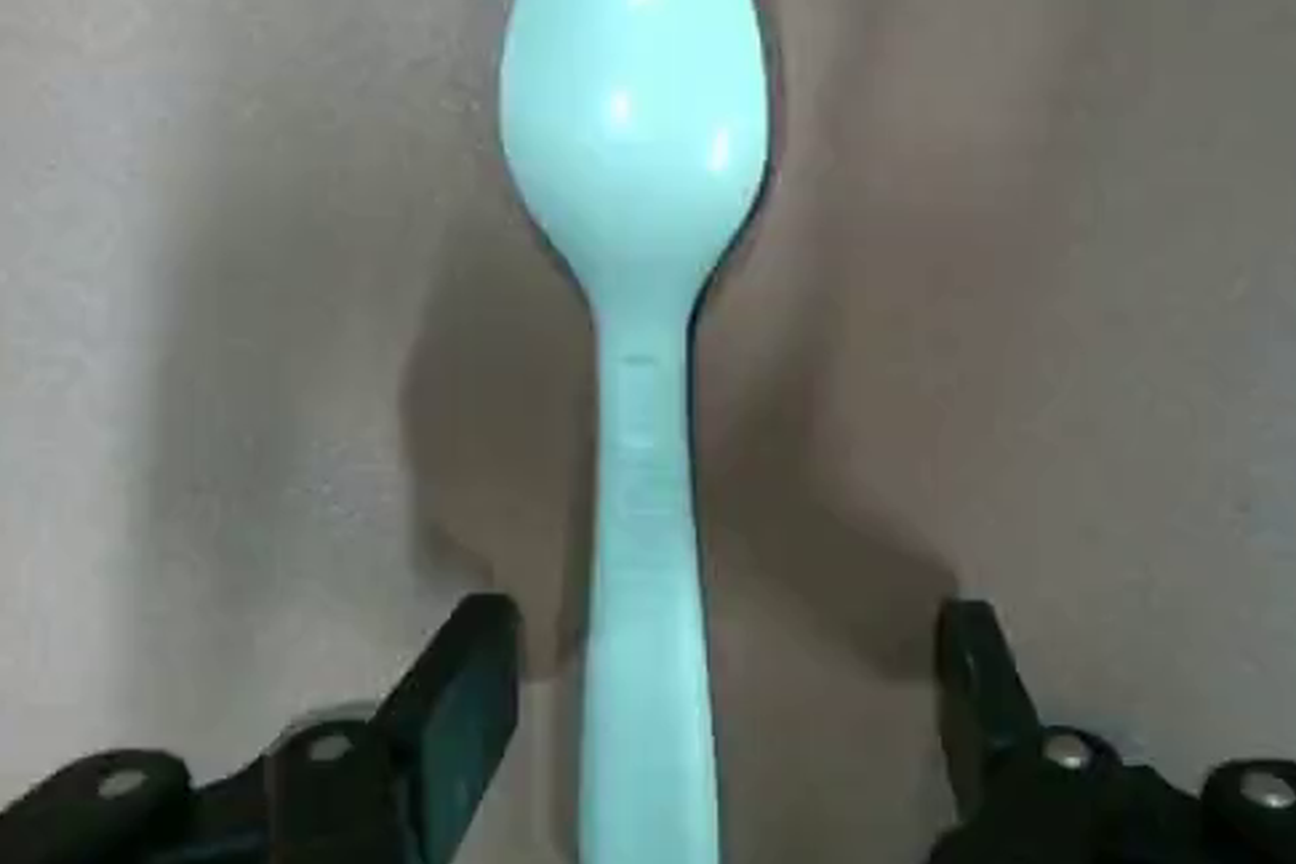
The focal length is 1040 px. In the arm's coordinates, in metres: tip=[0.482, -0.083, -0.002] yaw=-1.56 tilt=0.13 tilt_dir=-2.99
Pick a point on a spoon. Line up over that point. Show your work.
Spoon: pixel (636, 94)
Where the gripper would land: (731, 634)
Gap right in the picture: about -0.009 m
Gap up in the picture: about 0.081 m
Picture right, in the arm's axes = (cos(yaw), sin(yaw)) = (cos(-1.56), sin(-1.56)) = (0.011, -1.000)
Picture up, in the arm's axes = (-sin(yaw), cos(yaw)) = (1.000, 0.011)
Move = gap right * picture right + gap up * picture up = -0.009 * (0.011, -1.000) + 0.081 * (1.000, 0.011) = (0.081, 0.010) m
Target = tip + move = (0.482, -0.083) + (0.081, 0.010) = (0.563, -0.073) m
Distance to move = sqrt(0.081^2 + 0.010^2) = 0.082 m
Lined up before the move (within 0.02 m)? 0.082 >= 0.02, so no
